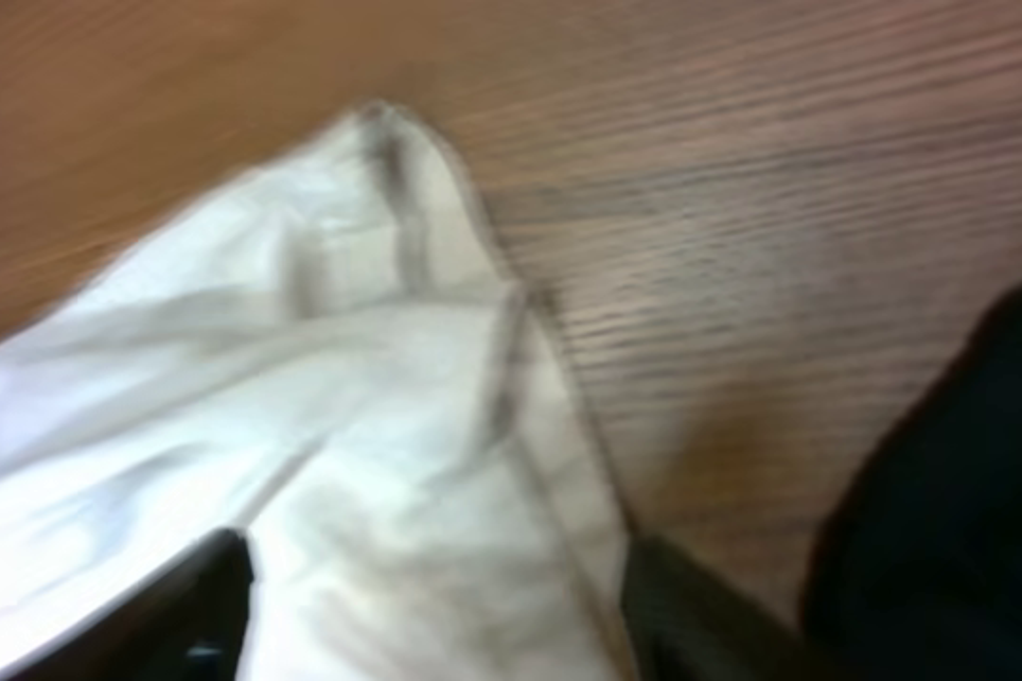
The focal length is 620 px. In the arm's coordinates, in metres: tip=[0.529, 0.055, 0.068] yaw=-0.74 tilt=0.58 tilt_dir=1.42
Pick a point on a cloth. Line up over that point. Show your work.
Cloth: at (292, 384)
Spot straight below the gripper: (536, 474)
Gap right in the picture ≈ -0.082 m
Gap up in the picture ≈ 0.023 m
Picture right, in the arm's axes = (cos(yaw), sin(yaw)) = (cos(-0.74), sin(-0.74)) = (0.738, -0.674)
Picture up, in the arm's axes = (-sin(yaw), cos(yaw)) = (0.674, 0.738)
Move = gap right × picture right + gap up × picture up = -0.082 × (0.738, -0.674) + 0.023 × (0.674, 0.738) = (-0.045, 0.072) m
Goal = tip + move = (0.529, 0.055) + (-0.045, 0.072) = (0.484, 0.127) m
Distance to move = √((-0.045)² + 0.072²) = 0.085 m
Lined up before the move (within 0.02 m)? 0.085 ≥ 0.02, so no
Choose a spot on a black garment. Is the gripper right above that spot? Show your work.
Black garment: at (926, 585)
Spot straight below the gripper: (536, 474)
Gap right in the picture ≈ 0.086 m
Gap up in the picture ≈ -0.016 m
Picture right, in the arm's axes = (cos(yaw), sin(yaw)) = (cos(-0.74), sin(-0.74)) = (0.738, -0.674)
Picture up, in the arm's axes = (-sin(yaw), cos(yaw)) = (0.674, 0.738)
Move = gap right × picture right + gap up × picture up = 0.086 × (0.738, -0.674) + (-0.016) × (0.674, 0.738) = (0.053, -0.070) m
Goal = tip + move = (0.529, 0.055) + (0.053, -0.070) = (0.582, -0.015) m
Distance to move = √(0.053² + (-0.070)²) = 0.088 m
Lined up (within 0.02 m)? 0.088 ≥ 0.02, so no
